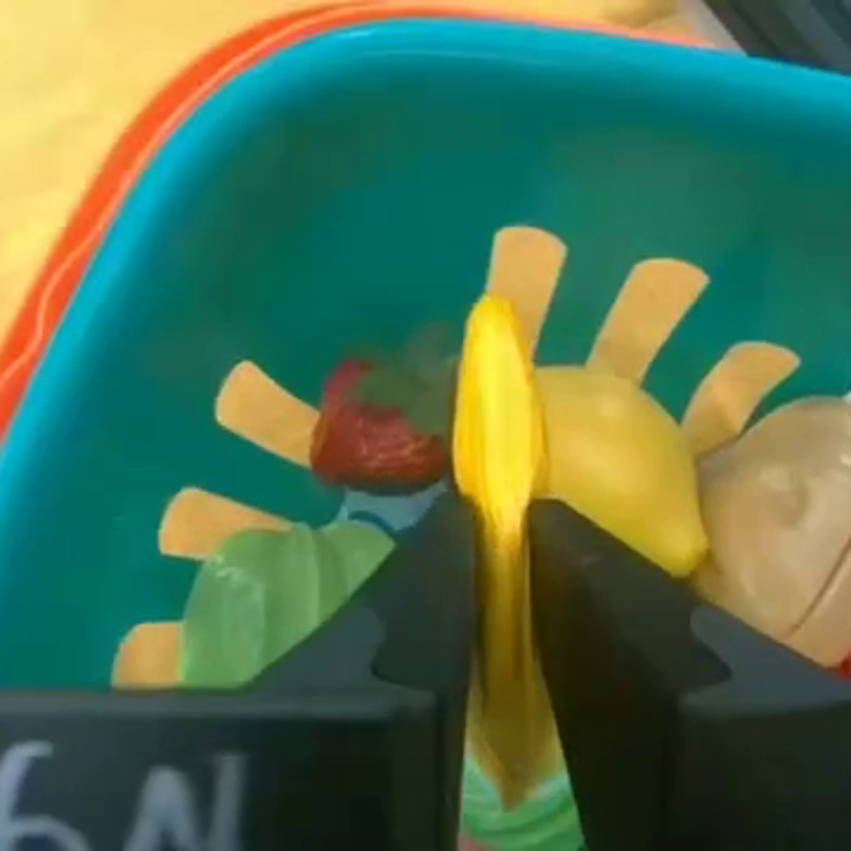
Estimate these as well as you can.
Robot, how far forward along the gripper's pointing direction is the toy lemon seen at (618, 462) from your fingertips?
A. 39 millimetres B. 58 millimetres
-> A.
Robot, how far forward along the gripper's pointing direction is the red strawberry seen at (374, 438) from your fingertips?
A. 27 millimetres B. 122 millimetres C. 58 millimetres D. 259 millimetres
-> C.
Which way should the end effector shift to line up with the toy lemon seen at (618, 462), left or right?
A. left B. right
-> B.
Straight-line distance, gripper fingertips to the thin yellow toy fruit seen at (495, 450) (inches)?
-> 0.6 inches
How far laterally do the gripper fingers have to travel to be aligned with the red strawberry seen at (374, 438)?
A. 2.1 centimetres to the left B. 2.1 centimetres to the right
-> A.
